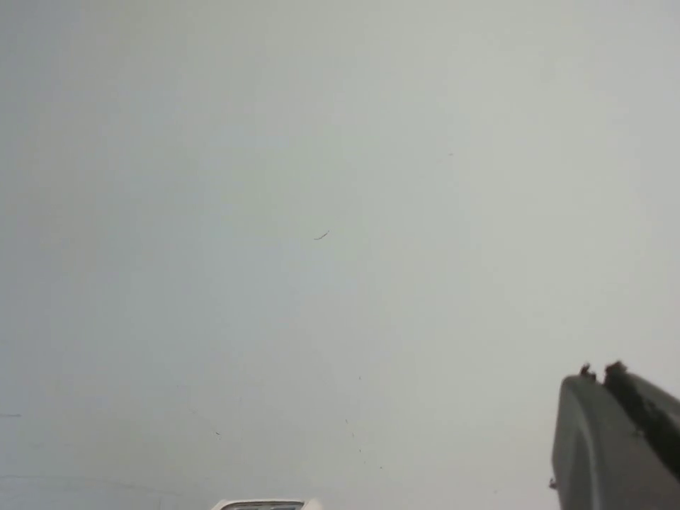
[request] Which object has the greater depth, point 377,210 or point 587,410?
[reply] Point 377,210.
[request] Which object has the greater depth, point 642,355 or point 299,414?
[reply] Point 299,414.
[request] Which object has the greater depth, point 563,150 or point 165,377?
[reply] Point 165,377.
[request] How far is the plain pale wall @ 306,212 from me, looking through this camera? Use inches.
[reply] 32.4 inches.
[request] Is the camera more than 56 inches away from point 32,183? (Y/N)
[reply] N.
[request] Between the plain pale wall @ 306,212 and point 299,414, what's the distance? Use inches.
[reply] 10.5 inches.
